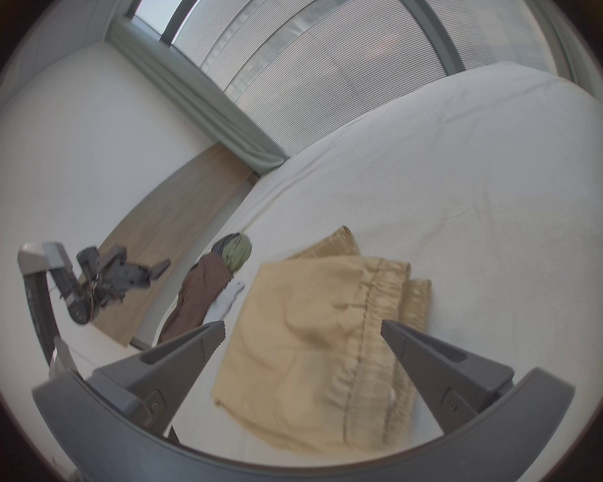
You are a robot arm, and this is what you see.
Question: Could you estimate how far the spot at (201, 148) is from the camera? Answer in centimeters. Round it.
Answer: 108 cm

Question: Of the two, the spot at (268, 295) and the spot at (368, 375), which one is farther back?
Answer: The spot at (268, 295)

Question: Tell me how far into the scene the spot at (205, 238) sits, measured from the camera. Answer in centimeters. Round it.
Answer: 96 cm

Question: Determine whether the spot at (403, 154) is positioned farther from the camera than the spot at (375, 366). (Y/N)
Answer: Y

